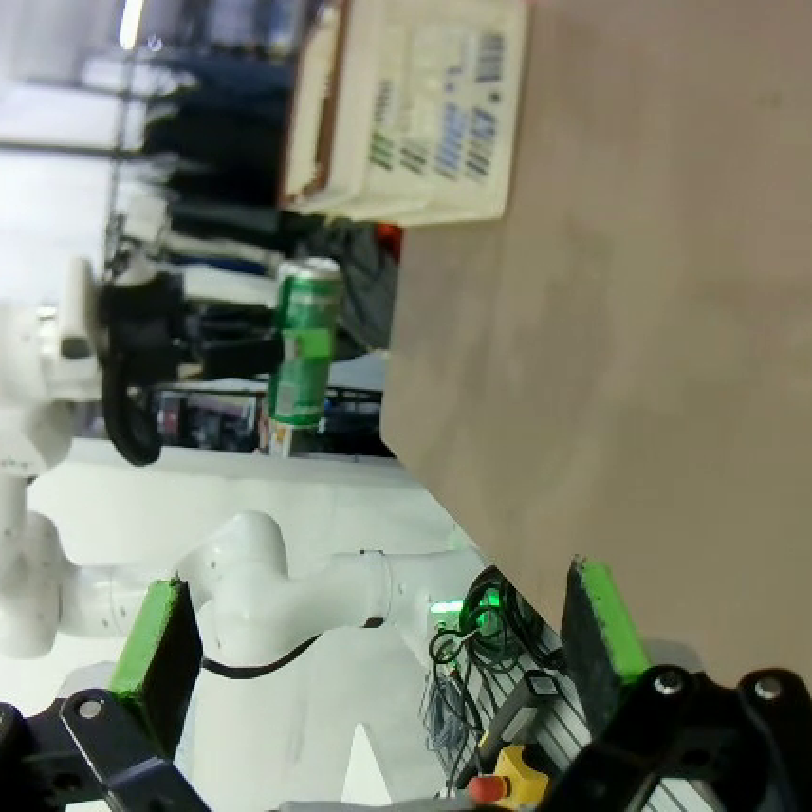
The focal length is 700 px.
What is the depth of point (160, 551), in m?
1.76
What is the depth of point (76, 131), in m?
1.95
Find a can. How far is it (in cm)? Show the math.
Pixel: (310, 281)
Edge pixels: (296, 428), (312, 258)
Size in pixels = sqrt((312 - 296)^2 + (428 - 258)^2) = 171 px
Physical size ≈ 14.1 cm
Distance = focal length * physical size / size in pixels = 700 * 14.1 / 171 = 57.7 cm
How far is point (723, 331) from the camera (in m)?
0.39
